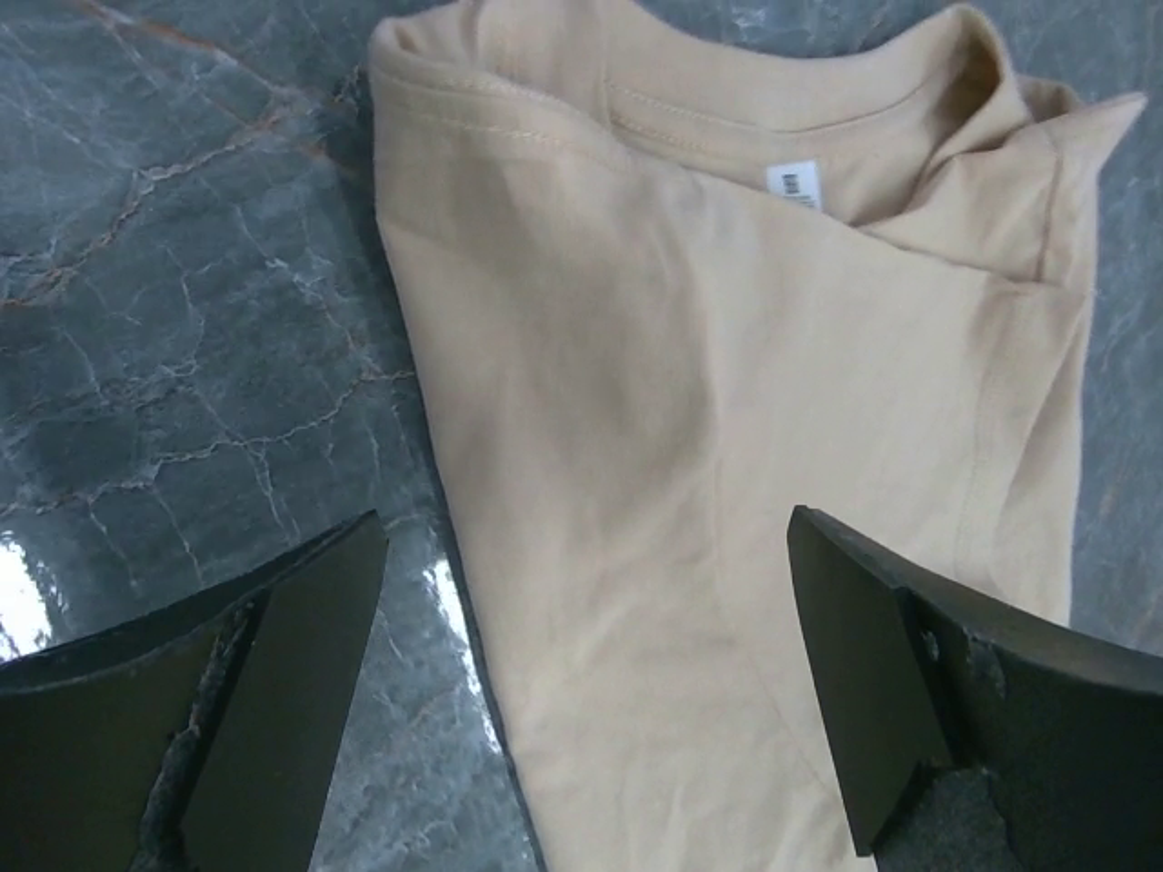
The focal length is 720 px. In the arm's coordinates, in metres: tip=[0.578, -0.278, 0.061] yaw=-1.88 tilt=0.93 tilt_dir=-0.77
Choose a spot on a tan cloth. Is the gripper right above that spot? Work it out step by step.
Tan cloth: pixel (667, 353)
Spot straight below the gripper: (519, 505)
Offset right in the image ≈ 0.038 m
Offset up in the image ≈ 0.037 m
Image right, in the arm's axes = (cos(yaw), sin(yaw)) = (cos(-1.88), sin(-1.88)) = (-0.304, -0.953)
Image up, in the arm's axes = (-sin(yaw), cos(yaw)) = (0.953, -0.304)
Move = offset right × image right + offset up × image up = 0.038 × (-0.304, -0.953) + 0.037 × (0.953, -0.304) = (0.024, -0.047) m
Target = tip + move = (0.578, -0.278) + (0.024, -0.047) = (0.602, -0.325) m
Length of the move = √(0.024² + (-0.047)²) = 0.053 m
Lined up (within 0.02 m)? 0.053 ≥ 0.02, so no
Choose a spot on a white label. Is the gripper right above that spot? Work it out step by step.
White label: pixel (789, 180)
Spot straight below the gripper: (519, 505)
Offset right in the image ≈ 0.091 m
Offset up in the image ≈ 0.091 m
Image right, in the arm's axes = (cos(yaw), sin(yaw)) = (cos(-1.88), sin(-1.88)) = (-0.304, -0.953)
Image up, in the arm's axes = (-sin(yaw), cos(yaw)) = (0.953, -0.304)
Move = offset right × image right + offset up × image up = 0.091 × (-0.304, -0.953) + 0.091 × (0.953, -0.304) = (0.059, -0.114) m
Target = tip + move = (0.578, -0.278) + (0.059, -0.114) = (0.637, -0.392) m
Length of the move = √(0.059² + (-0.114)²) = 0.128 m
Lined up (within 0.02 m)? 0.128 ≥ 0.02, so no
